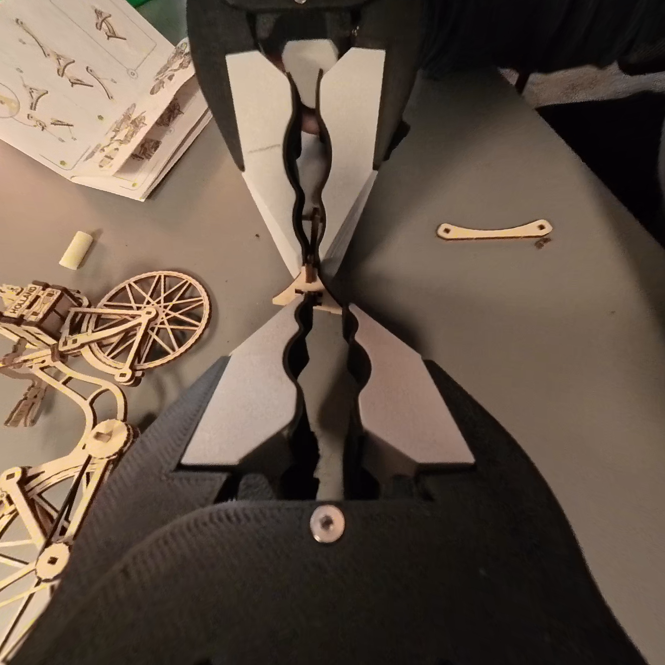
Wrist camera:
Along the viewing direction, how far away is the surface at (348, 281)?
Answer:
16.4cm.
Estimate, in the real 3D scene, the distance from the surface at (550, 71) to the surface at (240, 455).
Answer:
31.8cm.
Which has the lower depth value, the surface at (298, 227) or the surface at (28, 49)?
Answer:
The surface at (298, 227).
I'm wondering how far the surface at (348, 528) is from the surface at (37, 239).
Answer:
30.8cm.
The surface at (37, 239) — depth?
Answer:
21.9cm.
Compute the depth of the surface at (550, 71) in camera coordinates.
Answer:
20.7cm.
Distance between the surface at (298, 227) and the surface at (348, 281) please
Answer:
4.2cm.
